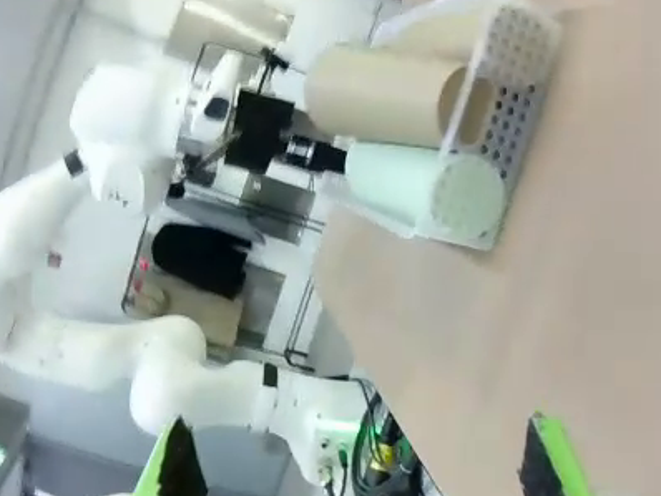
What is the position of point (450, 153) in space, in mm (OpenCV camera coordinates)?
(85, -67, 419)

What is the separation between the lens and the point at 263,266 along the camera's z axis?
422.1cm

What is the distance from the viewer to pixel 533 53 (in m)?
0.43

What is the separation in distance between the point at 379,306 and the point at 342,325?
0.13 metres

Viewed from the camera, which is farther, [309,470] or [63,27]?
[63,27]

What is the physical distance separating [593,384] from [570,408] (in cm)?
2.2

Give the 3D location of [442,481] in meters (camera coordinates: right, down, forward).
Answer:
(0.083, 0.174, 0.422)

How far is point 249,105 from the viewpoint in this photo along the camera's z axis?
0.62m

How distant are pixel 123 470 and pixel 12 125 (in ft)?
8.75

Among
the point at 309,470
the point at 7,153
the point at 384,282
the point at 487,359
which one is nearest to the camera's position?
the point at 487,359

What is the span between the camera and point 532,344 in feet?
1.22

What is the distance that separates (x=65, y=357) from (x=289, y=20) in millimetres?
3679

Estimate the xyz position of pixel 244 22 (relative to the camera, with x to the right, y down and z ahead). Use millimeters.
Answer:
(-605, -1577, 4005)

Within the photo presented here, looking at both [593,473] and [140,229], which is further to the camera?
[140,229]

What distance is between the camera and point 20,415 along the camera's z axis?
160.48 inches

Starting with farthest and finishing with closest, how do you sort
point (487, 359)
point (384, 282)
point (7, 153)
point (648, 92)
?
point (7, 153)
point (384, 282)
point (487, 359)
point (648, 92)

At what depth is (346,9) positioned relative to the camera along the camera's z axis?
13.529 ft

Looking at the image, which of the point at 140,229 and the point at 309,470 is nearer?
the point at 309,470

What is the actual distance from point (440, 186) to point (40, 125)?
4.26m

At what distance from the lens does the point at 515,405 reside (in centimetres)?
36.7

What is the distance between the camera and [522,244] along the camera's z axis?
41.9 centimetres

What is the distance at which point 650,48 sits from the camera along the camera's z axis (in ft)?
1.07

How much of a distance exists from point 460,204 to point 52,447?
4.52 m
